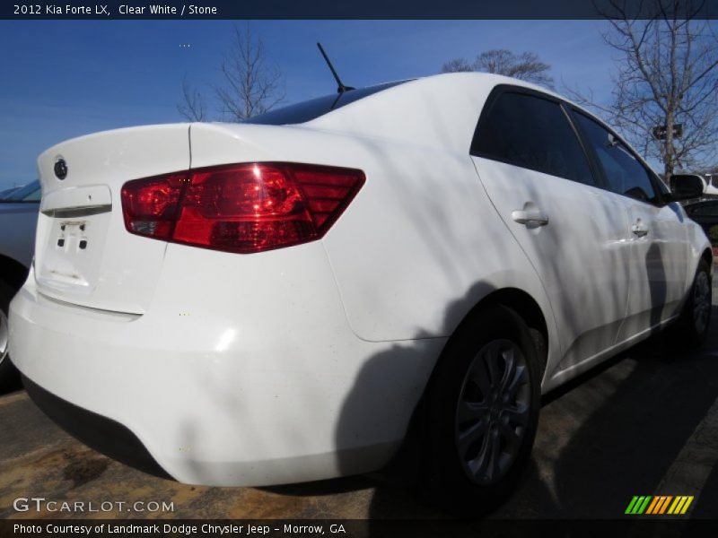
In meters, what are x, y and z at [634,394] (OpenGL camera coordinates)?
(1.64, -0.75, -3.14)

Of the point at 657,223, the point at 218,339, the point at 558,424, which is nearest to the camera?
the point at 218,339

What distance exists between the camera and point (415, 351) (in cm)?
150

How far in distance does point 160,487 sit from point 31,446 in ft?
2.90

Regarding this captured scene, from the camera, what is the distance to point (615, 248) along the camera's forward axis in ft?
8.30

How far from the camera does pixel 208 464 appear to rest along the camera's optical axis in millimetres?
1320

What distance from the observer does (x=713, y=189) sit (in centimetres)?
425

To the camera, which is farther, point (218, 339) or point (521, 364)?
point (521, 364)

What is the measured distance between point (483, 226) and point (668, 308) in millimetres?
2323

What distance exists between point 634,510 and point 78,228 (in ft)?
7.27

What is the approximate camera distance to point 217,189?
53.7 inches

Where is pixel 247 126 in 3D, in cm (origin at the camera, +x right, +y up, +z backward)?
(-31, 39, -144)

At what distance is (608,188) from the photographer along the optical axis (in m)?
2.75

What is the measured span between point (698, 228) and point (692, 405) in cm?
166

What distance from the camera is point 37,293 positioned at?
186 cm

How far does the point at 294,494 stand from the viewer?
6.70 ft

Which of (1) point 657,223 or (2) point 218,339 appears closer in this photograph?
(2) point 218,339

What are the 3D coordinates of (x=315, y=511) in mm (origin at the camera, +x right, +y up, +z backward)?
(-161, -898, -1942)

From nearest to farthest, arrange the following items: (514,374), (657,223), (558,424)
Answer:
(514,374)
(558,424)
(657,223)

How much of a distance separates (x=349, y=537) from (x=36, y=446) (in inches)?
66.8

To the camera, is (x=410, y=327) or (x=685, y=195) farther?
(x=685, y=195)

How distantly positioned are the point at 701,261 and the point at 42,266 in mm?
4299

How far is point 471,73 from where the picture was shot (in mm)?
2145
